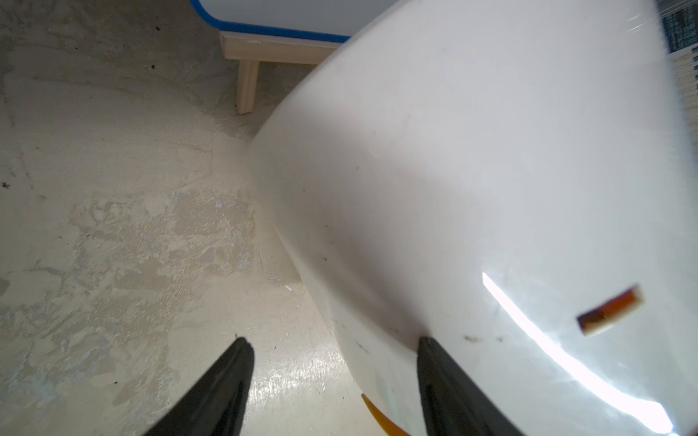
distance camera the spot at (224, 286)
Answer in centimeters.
24.0
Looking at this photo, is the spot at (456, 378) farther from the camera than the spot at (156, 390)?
nope
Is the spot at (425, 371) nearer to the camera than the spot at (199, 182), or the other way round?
spot at (425, 371)
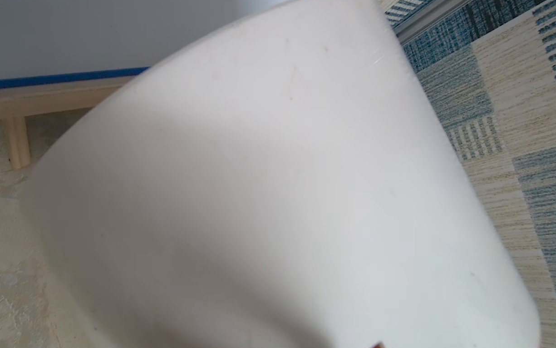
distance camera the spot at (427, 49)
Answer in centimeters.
70.7
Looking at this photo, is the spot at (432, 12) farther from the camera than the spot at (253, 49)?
yep
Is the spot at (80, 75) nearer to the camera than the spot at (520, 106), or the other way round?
spot at (80, 75)
